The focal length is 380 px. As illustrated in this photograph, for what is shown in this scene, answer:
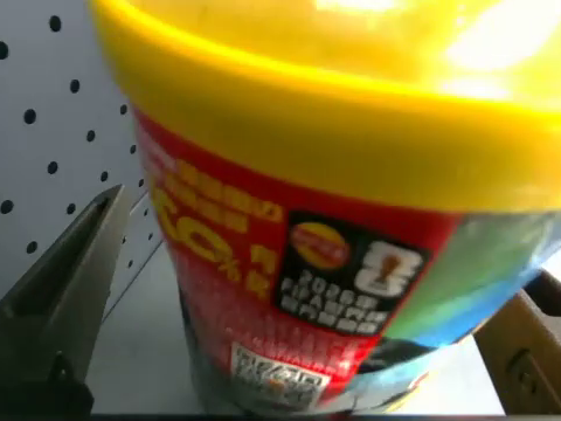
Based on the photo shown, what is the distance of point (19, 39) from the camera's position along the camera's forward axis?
0.126 metres

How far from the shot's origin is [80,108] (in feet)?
0.533

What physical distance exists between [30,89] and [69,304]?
0.100 m

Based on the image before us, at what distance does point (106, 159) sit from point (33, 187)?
0.044 metres

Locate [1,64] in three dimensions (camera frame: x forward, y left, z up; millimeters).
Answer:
(123, 95, 50)

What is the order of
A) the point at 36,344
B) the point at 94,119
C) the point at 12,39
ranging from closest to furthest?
the point at 36,344, the point at 12,39, the point at 94,119

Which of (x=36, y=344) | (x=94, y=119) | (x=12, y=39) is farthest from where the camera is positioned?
(x=94, y=119)

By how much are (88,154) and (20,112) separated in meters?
0.042

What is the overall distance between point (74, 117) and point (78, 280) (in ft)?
0.349

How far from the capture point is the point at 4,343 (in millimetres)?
65

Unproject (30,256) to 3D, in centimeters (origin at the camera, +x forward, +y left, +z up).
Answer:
(16.0, 11.1, -2.1)

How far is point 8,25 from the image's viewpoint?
0.122 metres

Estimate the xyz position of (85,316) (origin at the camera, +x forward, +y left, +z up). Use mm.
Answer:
(86, 46, -25)

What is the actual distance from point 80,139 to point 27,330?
12.3 cm

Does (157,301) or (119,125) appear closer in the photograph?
(119,125)

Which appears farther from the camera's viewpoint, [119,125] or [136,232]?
[136,232]

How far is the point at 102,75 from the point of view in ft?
0.553

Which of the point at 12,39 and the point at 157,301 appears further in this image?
the point at 157,301

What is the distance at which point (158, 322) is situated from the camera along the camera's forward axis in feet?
0.742

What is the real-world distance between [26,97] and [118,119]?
55 mm

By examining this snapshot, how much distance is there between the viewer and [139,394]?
0.642 ft

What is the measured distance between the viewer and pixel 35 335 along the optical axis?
6.8 cm

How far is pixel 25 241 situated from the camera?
0.156m
